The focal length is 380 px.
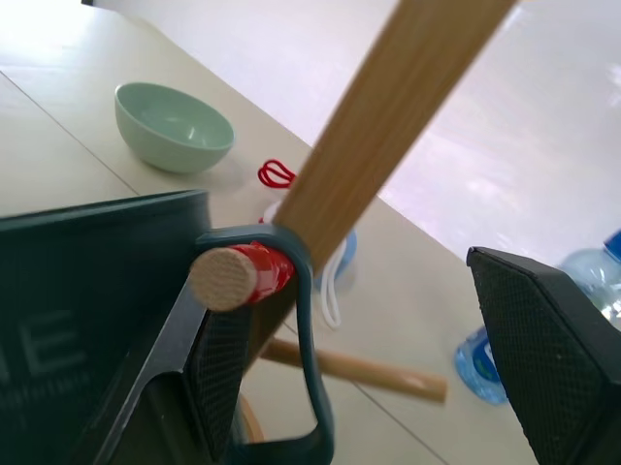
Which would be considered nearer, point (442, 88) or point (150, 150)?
point (442, 88)

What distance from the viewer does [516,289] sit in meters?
0.077

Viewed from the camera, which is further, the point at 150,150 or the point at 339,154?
the point at 150,150

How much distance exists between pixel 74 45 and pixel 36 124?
25.4cm

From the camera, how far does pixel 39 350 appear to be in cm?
6.1

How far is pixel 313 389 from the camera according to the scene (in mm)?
108

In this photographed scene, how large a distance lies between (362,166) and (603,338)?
0.063 metres

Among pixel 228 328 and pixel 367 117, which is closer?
pixel 228 328

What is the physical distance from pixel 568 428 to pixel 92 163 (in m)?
0.427

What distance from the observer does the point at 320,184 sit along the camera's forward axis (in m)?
0.104

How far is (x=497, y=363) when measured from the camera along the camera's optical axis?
0.273ft

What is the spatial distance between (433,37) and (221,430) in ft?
0.315

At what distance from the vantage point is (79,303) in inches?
2.44

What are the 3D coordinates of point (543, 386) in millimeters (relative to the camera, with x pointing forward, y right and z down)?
(67, 42, 27)

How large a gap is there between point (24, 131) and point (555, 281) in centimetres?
46.0

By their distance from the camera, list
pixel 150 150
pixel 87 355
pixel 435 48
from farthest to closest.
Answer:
pixel 150 150, pixel 435 48, pixel 87 355

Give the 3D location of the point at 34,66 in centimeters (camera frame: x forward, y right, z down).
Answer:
(47.6, -34.0, -20.8)

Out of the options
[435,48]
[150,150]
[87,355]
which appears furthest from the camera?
[150,150]

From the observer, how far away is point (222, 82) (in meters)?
0.784

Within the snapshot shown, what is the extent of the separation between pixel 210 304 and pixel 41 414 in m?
0.033

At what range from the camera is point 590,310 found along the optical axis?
0.215 ft

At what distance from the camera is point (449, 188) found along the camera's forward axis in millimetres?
676

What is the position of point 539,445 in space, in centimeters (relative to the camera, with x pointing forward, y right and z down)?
(6.8, 4.2, 3.8)
